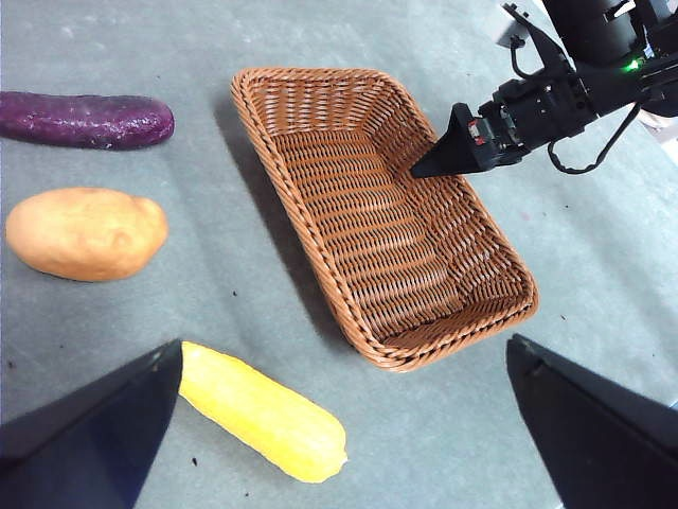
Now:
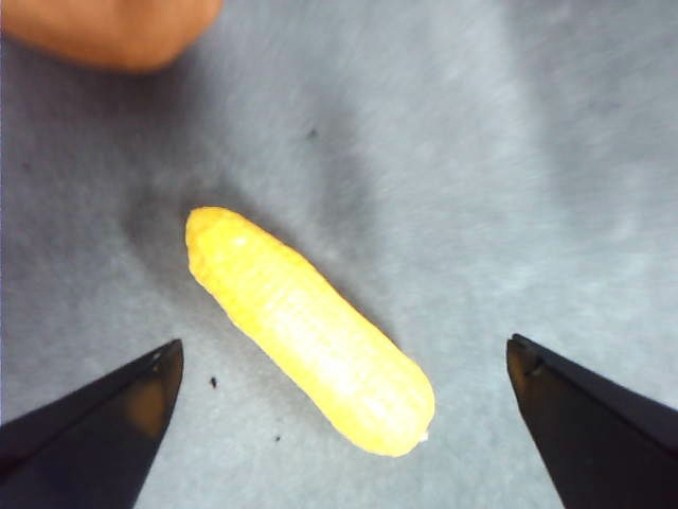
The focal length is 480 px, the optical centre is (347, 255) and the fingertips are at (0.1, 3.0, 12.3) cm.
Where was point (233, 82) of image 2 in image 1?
[180, 274]
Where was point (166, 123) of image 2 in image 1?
[143, 305]
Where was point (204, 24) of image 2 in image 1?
[160, 245]
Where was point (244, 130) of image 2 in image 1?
[190, 301]
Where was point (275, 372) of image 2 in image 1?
[237, 448]
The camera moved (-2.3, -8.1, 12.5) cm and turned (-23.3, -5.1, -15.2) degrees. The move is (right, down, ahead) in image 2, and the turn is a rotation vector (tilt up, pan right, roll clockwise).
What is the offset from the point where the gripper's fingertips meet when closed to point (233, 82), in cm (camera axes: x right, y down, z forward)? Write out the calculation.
Same point in image 1: (180, 274)
Lens distortion: small
Without the rotation = (180, 274) rotated by (23.3, 5.1, 15.2) degrees = (242, 32)
Shift in y = 32 - 82 = -50 px
Pixels from centre = 32 - 255 = -223 px
Depth = (focal length * move down - pixels from centre * move ahead) / shift = (480 * (-8.1) - (-223) * 12.5) / (-50) = (-3888 - (-2787.5)) / (-50) = -1100.5 / (-50) = 22.0 cm
Right of the camera = (x - centre x) * depth / focal length = (233 - 347) * 22.0 / 480 = -5.2 cm
Down from the camera = (y - centre y) * depth / focal length = (82 - 255) * 22.0 / 480 = -7.9 cm
From the fingertips = (right, down, depth) - fingertips = (-5.2, -7.9, 22.0) - (0.1, 3.0, 12.3) = (-5.3, -10.9, 9.7) cm
Would the fingertips close on that exact spot? no
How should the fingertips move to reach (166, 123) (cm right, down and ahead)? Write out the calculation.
Same point in image 1: (143, 305)
Lens distortion: small
Without the rotation = (143, 305) rotated by (23.3, 5.1, 15.2) degrees = (201, 56)
Shift in y = 56 - 123 = -67 px
Pixels from centre = 56 - 255 = -199 px
Depth = (focal length * move down - pixels from centre * move ahead) / shift = (480 * (-8.1) - (-199) * 12.5) / (-67) = (-3888 - (-2487.5)) / (-67) = -1400.5 / (-67) = 20.9 cm
Right of the camera = (x - centre x) * depth / focal length = (166 - 347) * 20.9 / 480 = -7.9 cm
Down from the camera = (y - centre y) * depth / focal length = (123 - 255) * 20.9 / 480 = -5.7 cm
From the fingertips = (right, down, depth) - fingertips = (-7.9, -5.7, 20.9) - (0.1, 3.0, 12.3) = (-8.0, -8.7, 8.6) cm
Would the fingertips close on that exact spot? no
